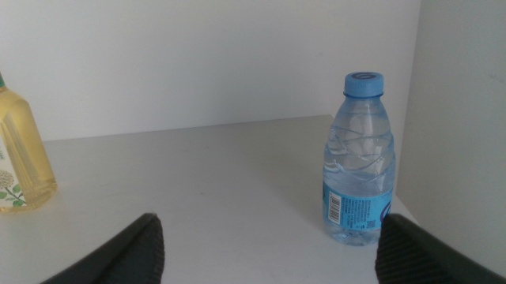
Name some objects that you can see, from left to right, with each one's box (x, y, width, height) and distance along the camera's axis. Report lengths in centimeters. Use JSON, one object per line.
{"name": "yellow bottle", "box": [0, 74, 57, 137], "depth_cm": 43.2}
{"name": "clear plastic water bottle", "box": [323, 72, 72, 173], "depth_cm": 31.4}

